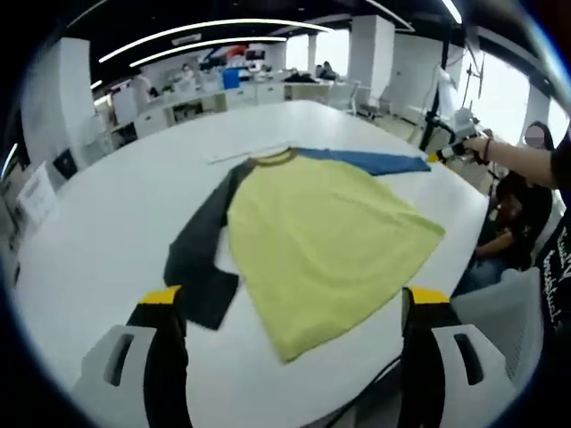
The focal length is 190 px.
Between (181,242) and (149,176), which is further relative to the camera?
(149,176)

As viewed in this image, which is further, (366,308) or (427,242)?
(427,242)

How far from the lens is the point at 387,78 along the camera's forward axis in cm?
319.6

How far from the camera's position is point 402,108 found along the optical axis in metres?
3.706

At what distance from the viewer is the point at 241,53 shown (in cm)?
413.8

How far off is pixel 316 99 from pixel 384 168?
2.306 meters

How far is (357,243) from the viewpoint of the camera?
0.937 ft

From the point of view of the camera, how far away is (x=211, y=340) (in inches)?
6.88

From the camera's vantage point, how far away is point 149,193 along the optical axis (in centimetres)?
38.0

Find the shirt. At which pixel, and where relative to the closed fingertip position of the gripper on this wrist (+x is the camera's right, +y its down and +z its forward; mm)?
[326,235], offset (56, -10, 173)

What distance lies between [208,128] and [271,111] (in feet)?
1.093

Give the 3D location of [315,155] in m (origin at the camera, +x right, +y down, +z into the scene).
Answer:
(0.061, -0.148, 0.493)

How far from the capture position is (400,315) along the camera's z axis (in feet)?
0.644

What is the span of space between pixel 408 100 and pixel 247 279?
203.48 inches

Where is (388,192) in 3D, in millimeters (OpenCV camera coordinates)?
(213, -41, 383)

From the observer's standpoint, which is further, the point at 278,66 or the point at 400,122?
the point at 278,66

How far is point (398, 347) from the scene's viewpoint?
0.164 m

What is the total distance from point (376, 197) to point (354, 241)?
135 millimetres

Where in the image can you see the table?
(98, 241)
